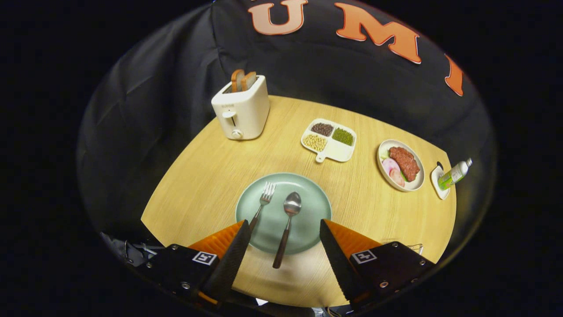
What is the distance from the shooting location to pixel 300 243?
0.869 ft

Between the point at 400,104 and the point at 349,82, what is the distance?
0.888ft

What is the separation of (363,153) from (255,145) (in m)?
0.35

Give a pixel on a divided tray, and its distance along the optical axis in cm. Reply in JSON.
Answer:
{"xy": [329, 139], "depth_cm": 43.2}

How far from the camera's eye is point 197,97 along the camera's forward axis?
2.215 feet

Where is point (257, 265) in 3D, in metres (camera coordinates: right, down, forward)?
(-0.063, 0.260, 0.242)

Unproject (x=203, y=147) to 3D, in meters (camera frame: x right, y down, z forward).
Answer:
(-0.284, -0.067, 0.446)

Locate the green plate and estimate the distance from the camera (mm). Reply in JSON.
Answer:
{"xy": [307, 200], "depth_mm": 325}

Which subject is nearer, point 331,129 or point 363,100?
point 331,129

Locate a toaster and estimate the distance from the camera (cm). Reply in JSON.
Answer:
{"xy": [241, 112], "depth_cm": 34.5}

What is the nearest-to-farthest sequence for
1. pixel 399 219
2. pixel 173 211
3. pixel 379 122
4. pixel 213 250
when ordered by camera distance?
pixel 213 250 < pixel 399 219 < pixel 173 211 < pixel 379 122

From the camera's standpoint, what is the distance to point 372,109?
558 millimetres

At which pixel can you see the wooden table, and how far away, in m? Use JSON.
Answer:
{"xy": [207, 176], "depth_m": 0.377}

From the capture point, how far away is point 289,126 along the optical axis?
49.9 cm

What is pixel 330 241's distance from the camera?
105 millimetres

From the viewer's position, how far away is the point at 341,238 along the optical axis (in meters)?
0.10

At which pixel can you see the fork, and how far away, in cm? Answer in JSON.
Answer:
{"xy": [264, 200], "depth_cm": 32.6}

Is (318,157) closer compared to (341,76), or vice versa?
(318,157)

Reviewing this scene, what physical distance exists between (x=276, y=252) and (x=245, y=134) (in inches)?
14.70

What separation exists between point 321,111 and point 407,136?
0.43m

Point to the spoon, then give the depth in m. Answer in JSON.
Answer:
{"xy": [288, 225], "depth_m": 0.292}

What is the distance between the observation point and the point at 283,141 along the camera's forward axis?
1.484 ft

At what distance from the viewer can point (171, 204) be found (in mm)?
318
